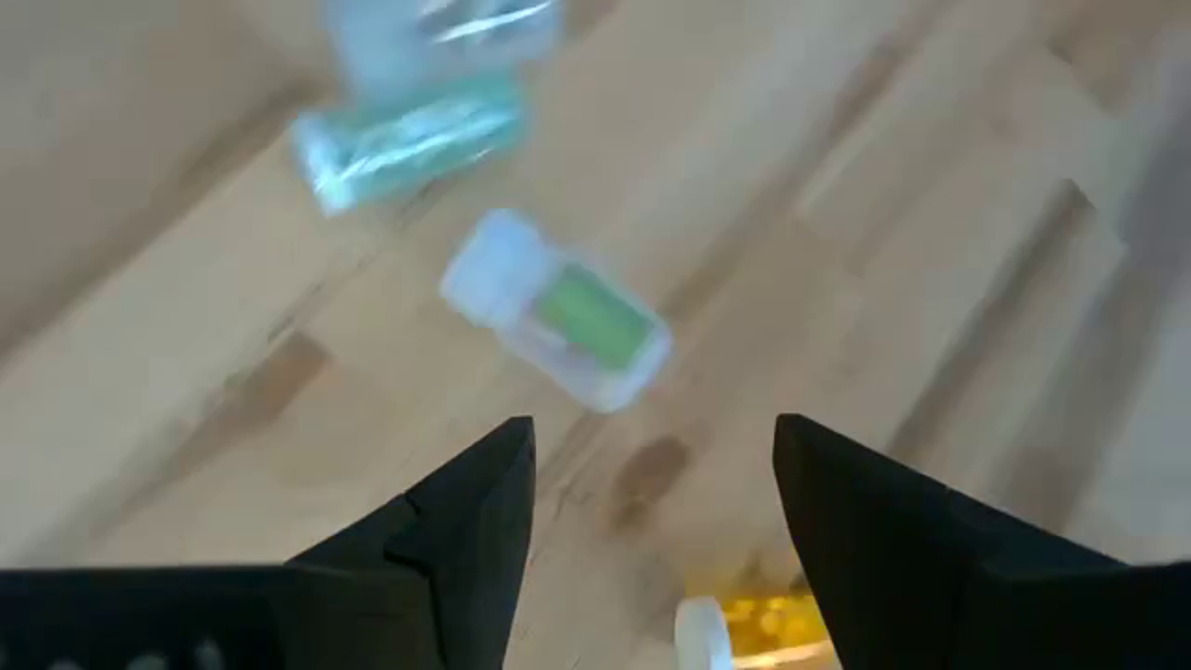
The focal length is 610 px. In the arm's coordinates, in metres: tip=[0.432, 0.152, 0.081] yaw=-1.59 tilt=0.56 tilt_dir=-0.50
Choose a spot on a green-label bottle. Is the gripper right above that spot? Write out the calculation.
Green-label bottle: pixel (557, 334)
Where the gripper would land: (567, 429)
Offset right in the picture ≈ -0.009 m
Offset up in the picture ≈ 0.026 m
Picture right, in the arm's axes = (cos(yaw), sin(yaw)) = (cos(-1.59), sin(-1.59)) = (-0.019, -1.000)
Picture up, in the arm's axes = (-sin(yaw), cos(yaw)) = (1.000, -0.019)
Move = offset right × picture right + offset up × picture up = -0.009 × (-0.019, -1.000) + 0.026 × (1.000, -0.019) = (0.026, 0.009) m
Target = tip + move = (0.432, 0.152) + (0.026, 0.009) = (0.458, 0.161) m
Length of the move = √(0.026² + 0.009²) = 0.028 m
Lined up (within 0.02 m)? 0.028 ≥ 0.02, so no
